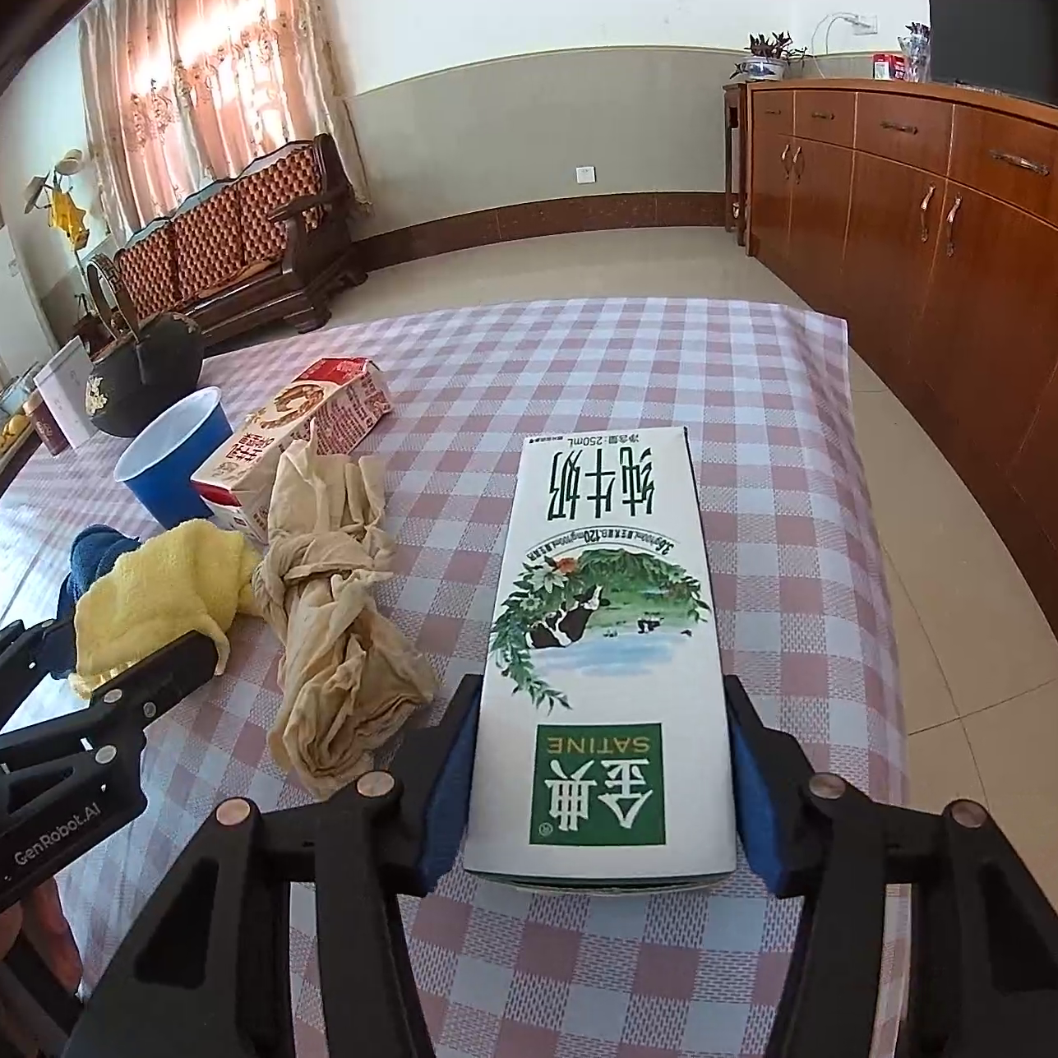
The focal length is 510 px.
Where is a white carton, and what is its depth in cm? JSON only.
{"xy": [602, 729], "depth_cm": 9.8}
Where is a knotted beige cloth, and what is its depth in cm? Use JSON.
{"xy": [352, 677], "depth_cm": 10.9}
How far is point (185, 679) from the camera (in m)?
0.12
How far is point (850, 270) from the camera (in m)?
1.06
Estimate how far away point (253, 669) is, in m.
0.16
